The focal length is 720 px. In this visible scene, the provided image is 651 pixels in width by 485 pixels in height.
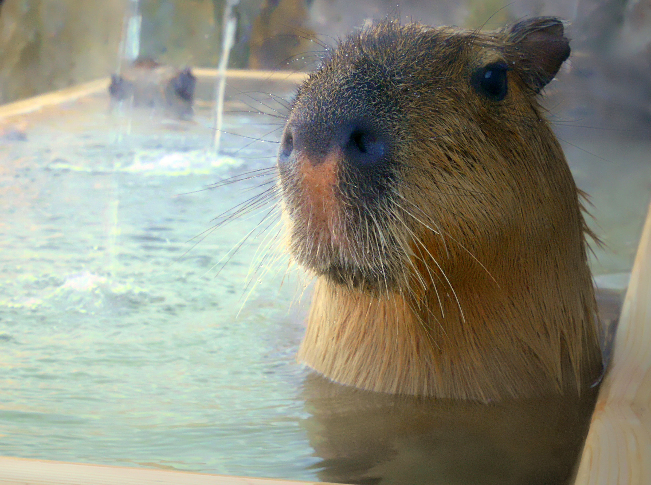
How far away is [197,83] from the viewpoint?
6719 mm

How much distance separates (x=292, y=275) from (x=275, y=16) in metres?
3.53

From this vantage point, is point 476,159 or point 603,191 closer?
point 476,159

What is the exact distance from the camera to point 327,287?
1765 millimetres

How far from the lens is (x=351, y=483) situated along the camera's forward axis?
1.21 metres

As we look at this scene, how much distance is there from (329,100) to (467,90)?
0.36m

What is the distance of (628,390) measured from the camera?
138cm

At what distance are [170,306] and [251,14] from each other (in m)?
4.67

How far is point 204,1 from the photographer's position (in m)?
7.07

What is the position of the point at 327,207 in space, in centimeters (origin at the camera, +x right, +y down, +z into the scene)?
(0, -7, 135)

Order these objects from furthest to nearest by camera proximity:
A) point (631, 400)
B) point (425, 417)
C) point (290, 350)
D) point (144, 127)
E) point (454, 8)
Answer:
1. point (144, 127)
2. point (454, 8)
3. point (290, 350)
4. point (425, 417)
5. point (631, 400)

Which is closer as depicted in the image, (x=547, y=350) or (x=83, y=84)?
(x=547, y=350)

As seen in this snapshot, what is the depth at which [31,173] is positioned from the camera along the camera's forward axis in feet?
13.1

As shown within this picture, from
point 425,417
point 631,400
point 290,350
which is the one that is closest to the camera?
point 631,400

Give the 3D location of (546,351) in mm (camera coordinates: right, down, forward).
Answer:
(537, 265, 1741)

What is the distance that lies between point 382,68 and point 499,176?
347 mm

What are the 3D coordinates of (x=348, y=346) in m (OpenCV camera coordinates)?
(0.06, 0.27, 1.83)

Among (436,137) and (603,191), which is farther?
(603,191)

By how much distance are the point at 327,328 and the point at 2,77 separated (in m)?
6.20

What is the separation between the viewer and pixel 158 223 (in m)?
3.46

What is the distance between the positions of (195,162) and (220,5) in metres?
2.83

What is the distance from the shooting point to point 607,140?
6531mm

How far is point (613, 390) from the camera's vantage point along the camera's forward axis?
4.58ft
